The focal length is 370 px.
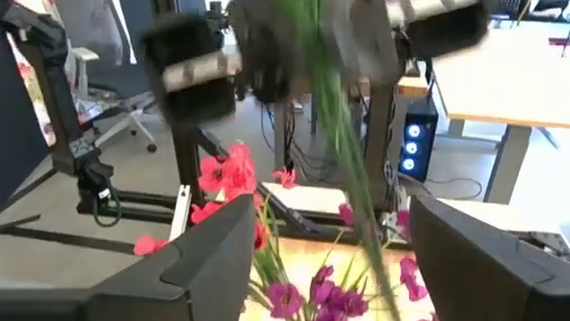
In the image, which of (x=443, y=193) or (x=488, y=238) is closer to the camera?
(x=488, y=238)

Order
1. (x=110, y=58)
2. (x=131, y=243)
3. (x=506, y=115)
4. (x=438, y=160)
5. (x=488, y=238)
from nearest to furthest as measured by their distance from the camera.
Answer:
(x=488, y=238) → (x=506, y=115) → (x=131, y=243) → (x=438, y=160) → (x=110, y=58)

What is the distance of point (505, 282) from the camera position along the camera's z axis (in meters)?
0.063

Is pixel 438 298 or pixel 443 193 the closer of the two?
pixel 438 298

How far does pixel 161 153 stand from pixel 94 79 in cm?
75.0

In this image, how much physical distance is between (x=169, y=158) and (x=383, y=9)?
2.667 metres

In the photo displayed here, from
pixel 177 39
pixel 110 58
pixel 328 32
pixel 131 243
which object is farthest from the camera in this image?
pixel 110 58

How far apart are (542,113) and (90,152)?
1429 millimetres

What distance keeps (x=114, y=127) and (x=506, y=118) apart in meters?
2.694

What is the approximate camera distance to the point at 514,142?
5.141 ft

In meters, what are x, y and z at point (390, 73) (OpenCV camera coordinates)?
(0.051, -0.042, 0.176)

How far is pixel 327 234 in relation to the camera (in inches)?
29.43

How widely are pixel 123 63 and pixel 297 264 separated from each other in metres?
2.874

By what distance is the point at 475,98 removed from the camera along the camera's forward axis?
140.9 cm

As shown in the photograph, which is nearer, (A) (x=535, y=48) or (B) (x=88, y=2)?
(A) (x=535, y=48)

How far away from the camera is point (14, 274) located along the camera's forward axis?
1827 mm

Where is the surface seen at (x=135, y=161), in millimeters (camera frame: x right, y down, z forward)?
(-1052, 6, 2671)

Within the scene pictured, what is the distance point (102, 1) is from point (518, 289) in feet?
10.763

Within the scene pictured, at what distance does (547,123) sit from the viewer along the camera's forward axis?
1.214m

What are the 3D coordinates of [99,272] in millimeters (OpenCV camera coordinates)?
(-877, 531, 1818)

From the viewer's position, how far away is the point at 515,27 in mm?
3385

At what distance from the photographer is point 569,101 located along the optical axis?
136.4cm

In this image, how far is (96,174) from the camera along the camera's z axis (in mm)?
804
